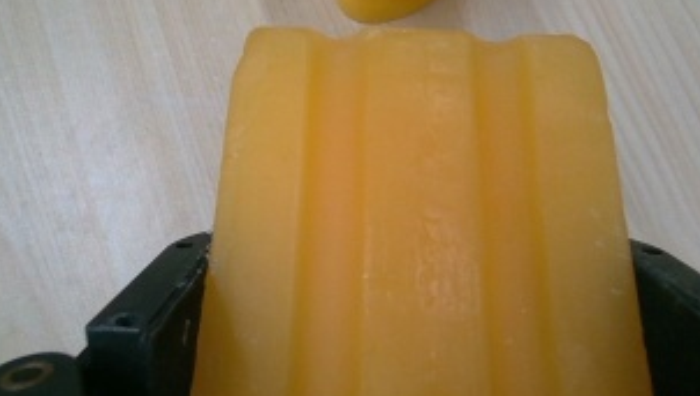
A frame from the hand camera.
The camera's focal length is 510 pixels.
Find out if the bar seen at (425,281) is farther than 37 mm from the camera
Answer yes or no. Yes
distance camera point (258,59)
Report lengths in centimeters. 9.2 cm
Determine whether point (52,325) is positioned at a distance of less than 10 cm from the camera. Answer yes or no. No
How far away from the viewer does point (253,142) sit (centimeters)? 8.6 cm
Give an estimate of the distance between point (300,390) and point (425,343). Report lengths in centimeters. 2.0 cm
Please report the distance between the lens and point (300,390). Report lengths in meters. 0.073 m
